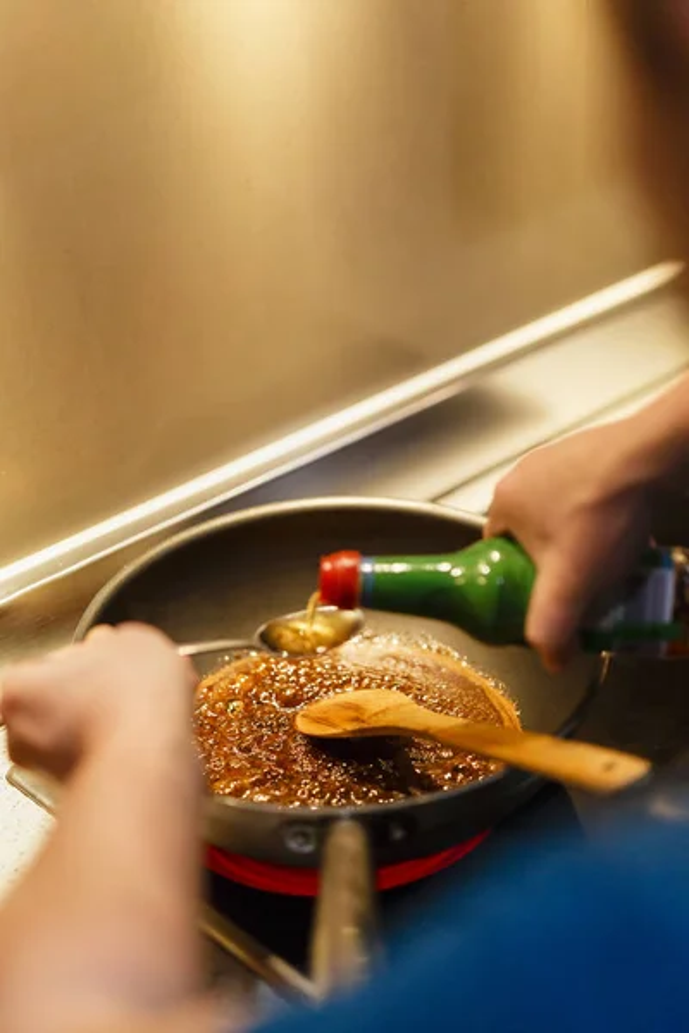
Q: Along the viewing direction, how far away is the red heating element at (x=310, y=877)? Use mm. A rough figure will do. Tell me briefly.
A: Close to 1015 mm.
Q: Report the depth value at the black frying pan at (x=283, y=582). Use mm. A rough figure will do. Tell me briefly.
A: That's 1206 mm.
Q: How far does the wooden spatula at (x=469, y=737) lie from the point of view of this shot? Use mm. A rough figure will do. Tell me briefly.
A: Estimated at 1003 mm.
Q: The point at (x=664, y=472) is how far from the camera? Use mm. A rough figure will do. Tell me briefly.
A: Depth: 1006 mm.
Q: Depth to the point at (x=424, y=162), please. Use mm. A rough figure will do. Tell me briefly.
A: It's 1329 mm away.
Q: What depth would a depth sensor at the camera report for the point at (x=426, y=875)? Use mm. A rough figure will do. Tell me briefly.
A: 1033 mm or so.
